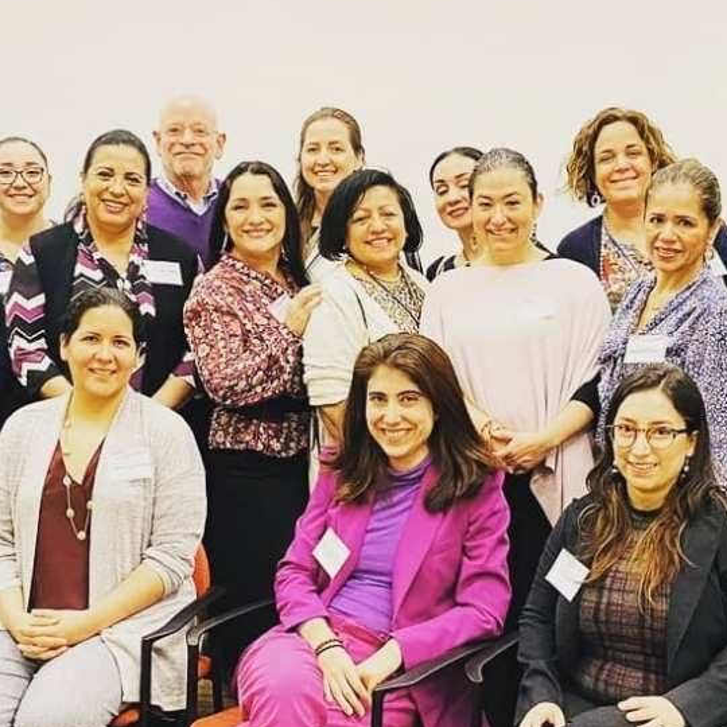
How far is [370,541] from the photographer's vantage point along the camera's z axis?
2712 millimetres

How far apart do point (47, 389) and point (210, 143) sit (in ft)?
3.53

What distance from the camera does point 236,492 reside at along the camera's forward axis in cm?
322

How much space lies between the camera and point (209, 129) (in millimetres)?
3969

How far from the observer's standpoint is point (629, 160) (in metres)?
3.34

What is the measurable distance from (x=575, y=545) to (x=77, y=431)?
112 cm

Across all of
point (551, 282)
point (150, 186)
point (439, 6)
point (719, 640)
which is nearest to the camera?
point (719, 640)

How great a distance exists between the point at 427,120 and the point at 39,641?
123 inches

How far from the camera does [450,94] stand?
5.24 m

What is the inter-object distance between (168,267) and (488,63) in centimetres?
222

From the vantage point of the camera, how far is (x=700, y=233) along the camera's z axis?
9.16 ft

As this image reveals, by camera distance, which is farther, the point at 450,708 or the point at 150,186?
the point at 150,186

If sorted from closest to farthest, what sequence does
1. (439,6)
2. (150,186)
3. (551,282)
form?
(551,282) < (150,186) < (439,6)

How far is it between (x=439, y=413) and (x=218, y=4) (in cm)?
322

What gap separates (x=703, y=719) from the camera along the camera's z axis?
2.25 metres

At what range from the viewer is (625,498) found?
248 centimetres

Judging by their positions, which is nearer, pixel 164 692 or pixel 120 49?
pixel 164 692

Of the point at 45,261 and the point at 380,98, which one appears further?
the point at 380,98

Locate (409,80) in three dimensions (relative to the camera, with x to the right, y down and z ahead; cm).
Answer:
(18, -112, 527)

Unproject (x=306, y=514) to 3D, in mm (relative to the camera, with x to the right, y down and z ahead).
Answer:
(-122, 322, 2801)

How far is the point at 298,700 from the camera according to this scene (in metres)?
2.39

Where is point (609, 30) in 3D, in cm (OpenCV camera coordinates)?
(94, -127, 511)

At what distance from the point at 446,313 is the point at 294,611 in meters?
0.80
